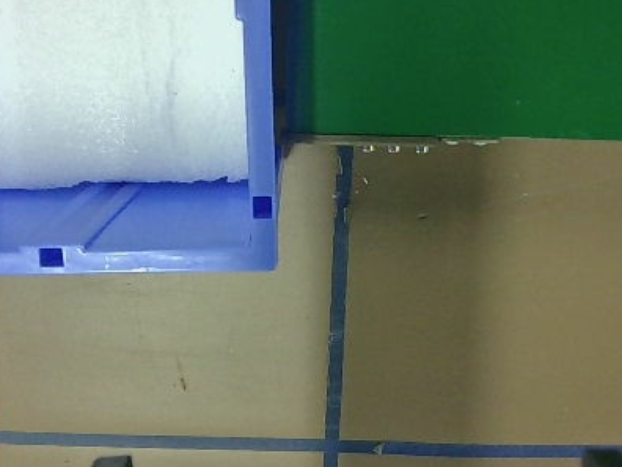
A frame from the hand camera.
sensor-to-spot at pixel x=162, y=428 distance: 50.4 cm
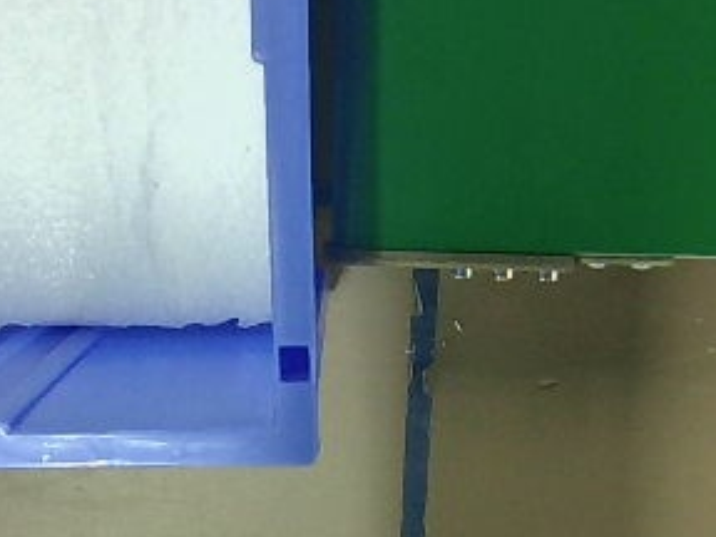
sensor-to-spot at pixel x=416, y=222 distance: 37.3 cm
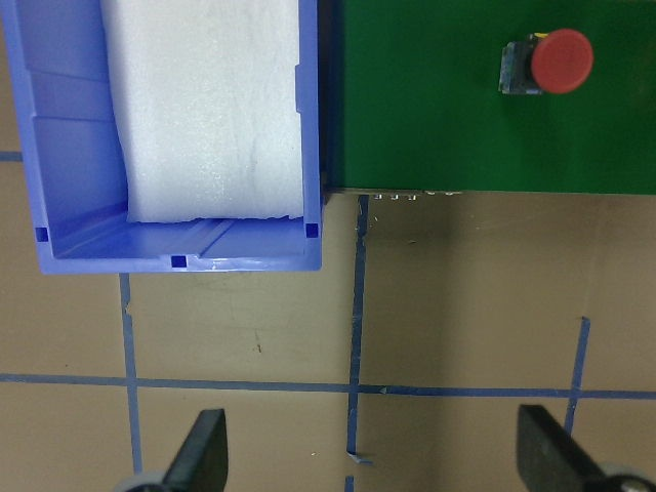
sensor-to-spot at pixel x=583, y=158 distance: 38.1 cm
